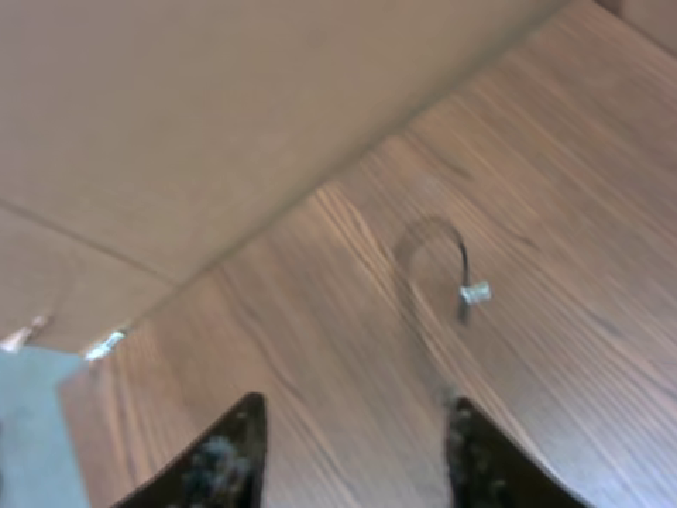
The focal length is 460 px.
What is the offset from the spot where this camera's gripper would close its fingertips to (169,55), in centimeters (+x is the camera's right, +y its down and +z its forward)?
(-12.7, -17.9, 24.5)

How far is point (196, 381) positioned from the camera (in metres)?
0.52

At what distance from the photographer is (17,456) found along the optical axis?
1.58m

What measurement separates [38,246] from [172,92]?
18.2 cm

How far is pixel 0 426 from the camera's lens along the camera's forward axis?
165.4cm

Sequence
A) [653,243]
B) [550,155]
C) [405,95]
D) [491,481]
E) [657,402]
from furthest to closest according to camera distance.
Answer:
[405,95], [550,155], [653,243], [657,402], [491,481]

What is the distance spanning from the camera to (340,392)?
0.47m

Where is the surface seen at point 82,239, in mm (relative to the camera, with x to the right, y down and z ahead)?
(-233, -13, 428)

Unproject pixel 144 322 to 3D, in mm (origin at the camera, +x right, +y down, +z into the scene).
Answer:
(-237, 84, 572)

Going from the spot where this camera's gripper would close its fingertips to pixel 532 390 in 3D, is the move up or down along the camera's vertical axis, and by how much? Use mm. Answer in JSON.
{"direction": "down", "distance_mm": 92}

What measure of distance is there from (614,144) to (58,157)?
0.52 metres

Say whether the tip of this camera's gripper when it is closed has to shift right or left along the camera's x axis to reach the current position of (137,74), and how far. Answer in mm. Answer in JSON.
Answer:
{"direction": "left", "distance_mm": 149}

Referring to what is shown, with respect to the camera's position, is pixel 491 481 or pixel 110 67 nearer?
pixel 491 481

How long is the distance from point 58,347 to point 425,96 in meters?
0.52

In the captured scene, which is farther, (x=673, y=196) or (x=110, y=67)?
(x=673, y=196)

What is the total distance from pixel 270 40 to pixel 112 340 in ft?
1.34

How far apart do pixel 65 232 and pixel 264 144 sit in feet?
0.64

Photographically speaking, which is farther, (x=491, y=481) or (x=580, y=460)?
(x=580, y=460)

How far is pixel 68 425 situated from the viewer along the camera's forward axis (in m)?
0.56

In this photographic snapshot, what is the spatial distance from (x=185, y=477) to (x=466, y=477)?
45mm

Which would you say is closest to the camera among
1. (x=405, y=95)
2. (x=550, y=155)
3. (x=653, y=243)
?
(x=653, y=243)

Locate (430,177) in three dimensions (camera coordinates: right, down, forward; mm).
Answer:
(107, -88, 523)

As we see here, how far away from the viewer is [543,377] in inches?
16.32

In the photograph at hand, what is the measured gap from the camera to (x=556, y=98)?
509mm

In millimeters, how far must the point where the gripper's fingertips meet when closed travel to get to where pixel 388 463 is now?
377

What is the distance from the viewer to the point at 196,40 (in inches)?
13.48

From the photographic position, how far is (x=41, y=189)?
1.202 feet
